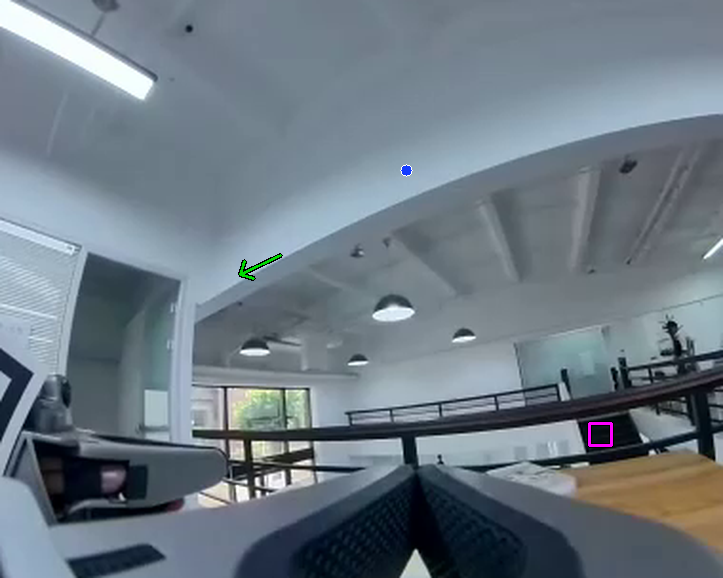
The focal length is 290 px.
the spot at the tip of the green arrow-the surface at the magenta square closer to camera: The spot at the tip of the green arrow
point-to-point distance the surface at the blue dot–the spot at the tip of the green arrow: 4.9ft
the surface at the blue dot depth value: 5.2ft
